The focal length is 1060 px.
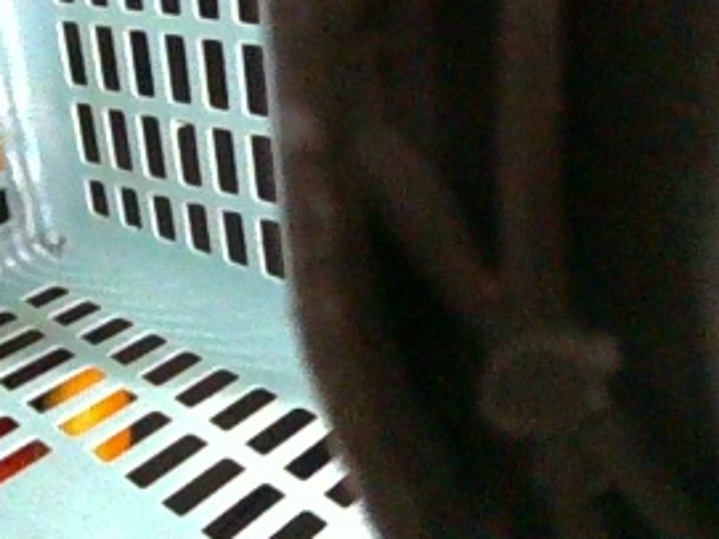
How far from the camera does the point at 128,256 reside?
1.162ft

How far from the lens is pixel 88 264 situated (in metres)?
0.361

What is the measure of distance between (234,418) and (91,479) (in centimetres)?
4.2

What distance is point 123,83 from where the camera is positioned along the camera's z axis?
0.328m

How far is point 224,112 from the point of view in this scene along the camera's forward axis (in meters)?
0.315

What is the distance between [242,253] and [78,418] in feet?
0.226

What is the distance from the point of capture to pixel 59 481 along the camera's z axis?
0.284m

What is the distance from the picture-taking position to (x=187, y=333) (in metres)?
0.336

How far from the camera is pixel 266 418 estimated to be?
0.303 metres

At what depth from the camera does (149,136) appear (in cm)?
33.3

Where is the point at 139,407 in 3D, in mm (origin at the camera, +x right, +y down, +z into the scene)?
(-62, 39, 308)

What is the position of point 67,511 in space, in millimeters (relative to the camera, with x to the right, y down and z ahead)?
(-73, 60, 276)

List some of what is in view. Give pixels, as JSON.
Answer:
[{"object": "brown basket handle", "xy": [542, 200]}]

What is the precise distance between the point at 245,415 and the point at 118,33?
4.76 inches
